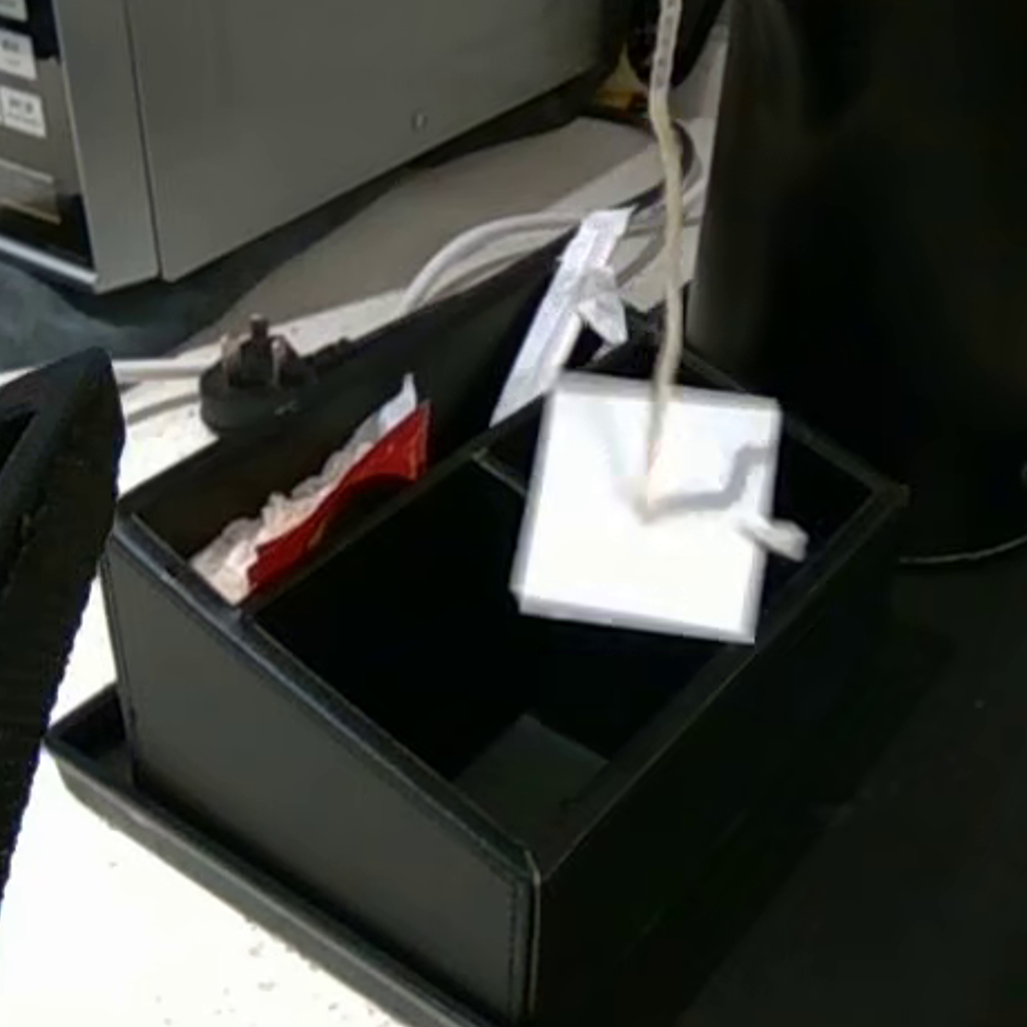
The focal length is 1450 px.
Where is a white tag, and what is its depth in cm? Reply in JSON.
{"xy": [624, 565], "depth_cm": 31.8}
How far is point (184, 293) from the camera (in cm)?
56.2
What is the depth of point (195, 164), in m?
0.538
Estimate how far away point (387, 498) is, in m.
0.335
